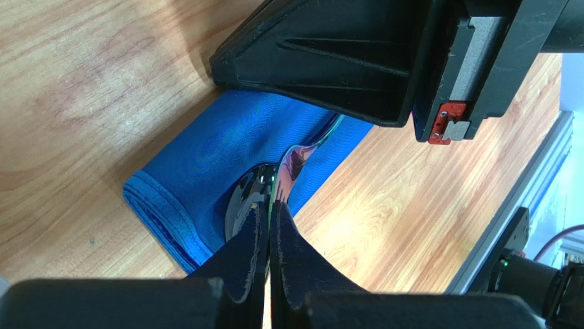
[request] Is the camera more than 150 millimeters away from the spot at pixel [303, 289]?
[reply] no
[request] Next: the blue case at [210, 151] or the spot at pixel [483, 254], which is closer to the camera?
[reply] the blue case at [210, 151]
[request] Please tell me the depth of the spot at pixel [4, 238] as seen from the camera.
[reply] 12.3 centimeters
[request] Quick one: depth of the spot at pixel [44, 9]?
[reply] 11.7 centimeters
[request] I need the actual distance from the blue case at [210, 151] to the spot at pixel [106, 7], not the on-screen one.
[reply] 6.4 centimeters
